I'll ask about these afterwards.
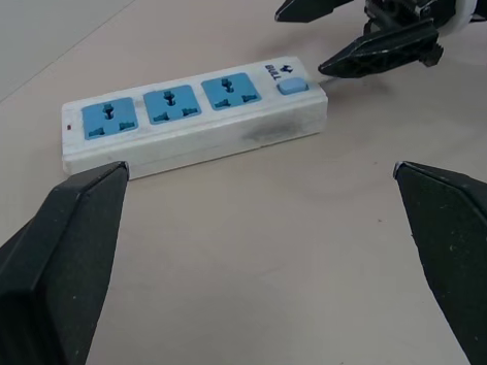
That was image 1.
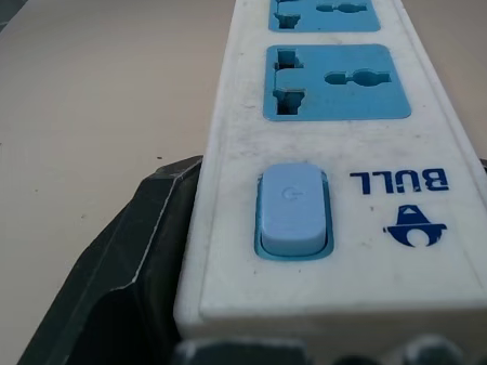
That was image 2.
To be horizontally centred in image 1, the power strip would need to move right.
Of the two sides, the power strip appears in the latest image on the right.
